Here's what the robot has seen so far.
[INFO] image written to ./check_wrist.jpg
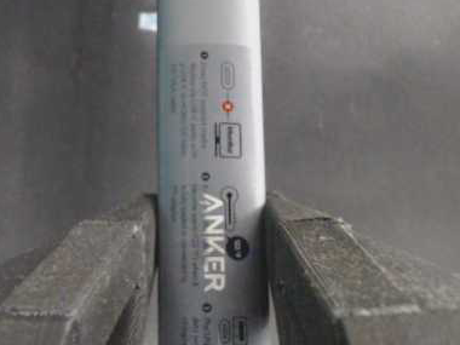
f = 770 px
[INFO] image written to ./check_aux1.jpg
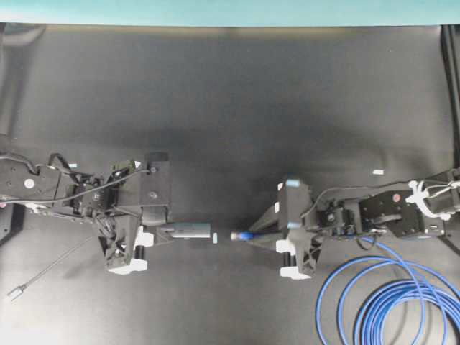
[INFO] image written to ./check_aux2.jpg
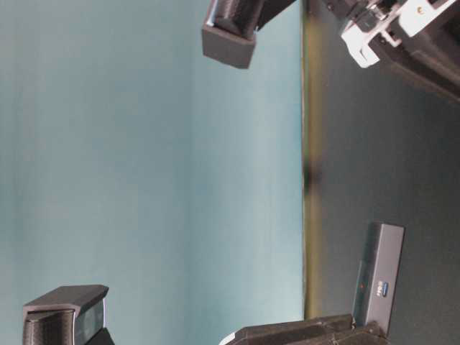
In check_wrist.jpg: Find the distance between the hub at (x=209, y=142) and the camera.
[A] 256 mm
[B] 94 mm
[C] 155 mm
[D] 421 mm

C

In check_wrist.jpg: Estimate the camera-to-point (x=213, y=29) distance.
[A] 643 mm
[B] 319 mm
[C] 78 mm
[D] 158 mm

D

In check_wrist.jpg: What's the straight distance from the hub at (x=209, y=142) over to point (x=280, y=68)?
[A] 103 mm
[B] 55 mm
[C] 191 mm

A

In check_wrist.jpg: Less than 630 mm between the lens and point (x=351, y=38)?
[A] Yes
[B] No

A

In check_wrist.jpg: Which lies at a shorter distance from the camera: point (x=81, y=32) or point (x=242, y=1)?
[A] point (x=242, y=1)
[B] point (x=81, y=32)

A

